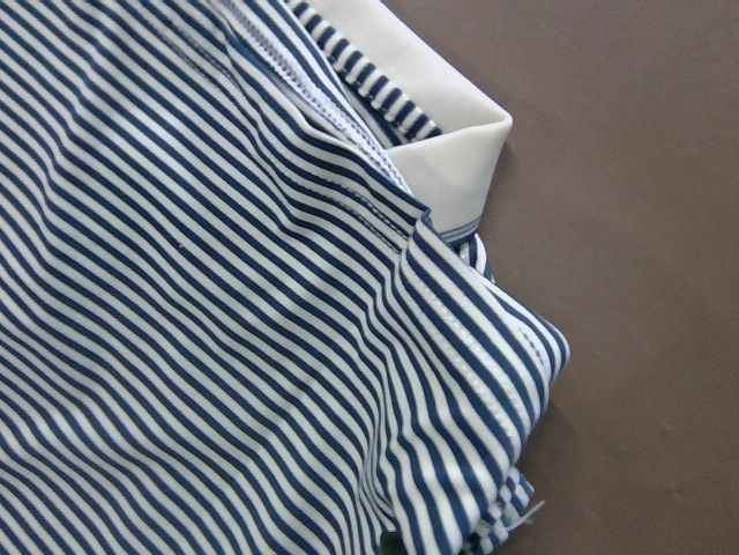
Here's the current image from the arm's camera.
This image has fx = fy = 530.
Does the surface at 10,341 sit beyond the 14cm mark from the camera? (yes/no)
yes

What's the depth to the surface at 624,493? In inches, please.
7.7in

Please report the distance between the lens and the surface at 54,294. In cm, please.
22.8cm

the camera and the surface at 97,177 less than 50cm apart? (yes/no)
yes

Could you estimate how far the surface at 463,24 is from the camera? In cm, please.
20.1cm

